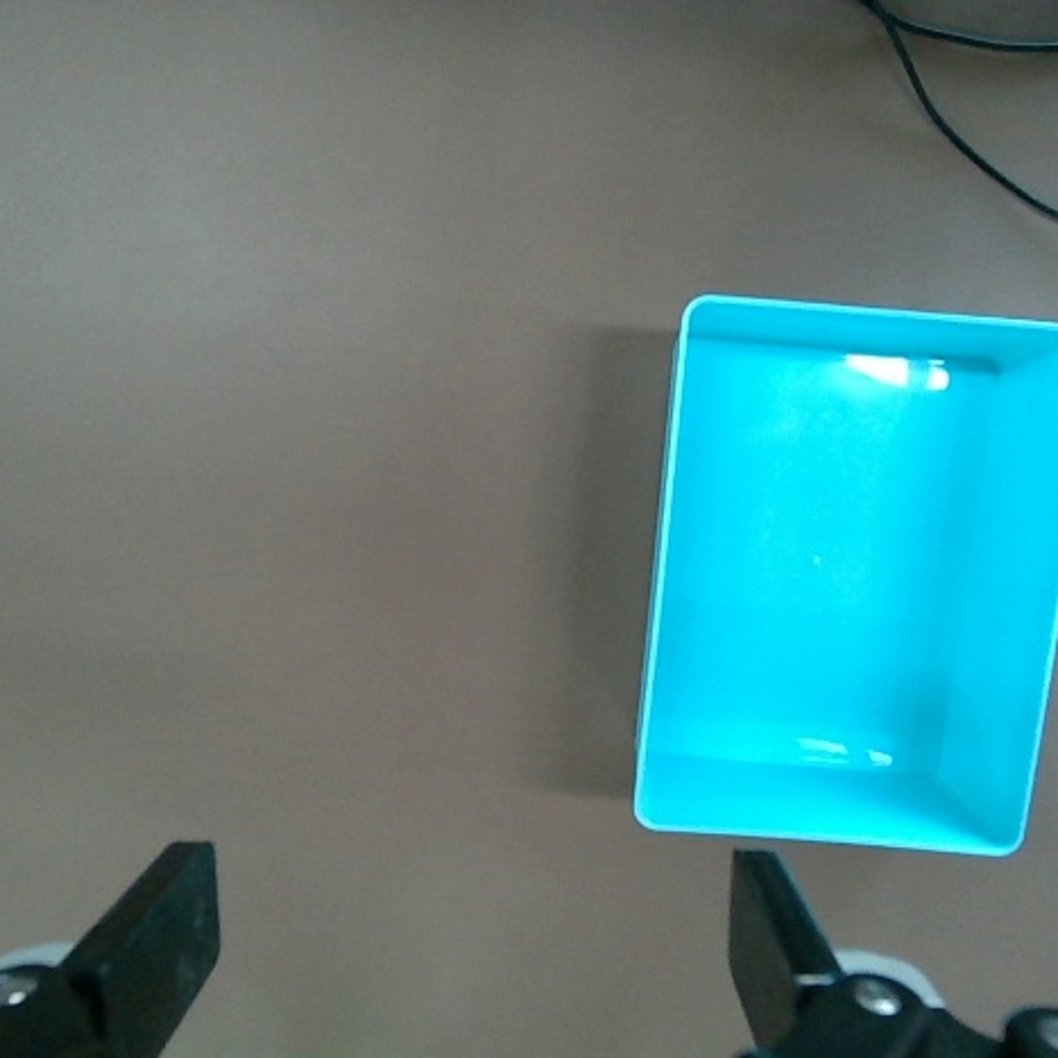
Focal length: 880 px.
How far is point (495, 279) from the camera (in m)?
0.592
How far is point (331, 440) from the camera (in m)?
0.610
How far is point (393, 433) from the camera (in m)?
0.608
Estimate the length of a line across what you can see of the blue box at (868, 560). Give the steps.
Physical span ≈ 32.1 cm
Opposite edges: (842, 840), (893, 310)
Apparent span = √((893 − 842)² + (840 − 310)²) = 532 px
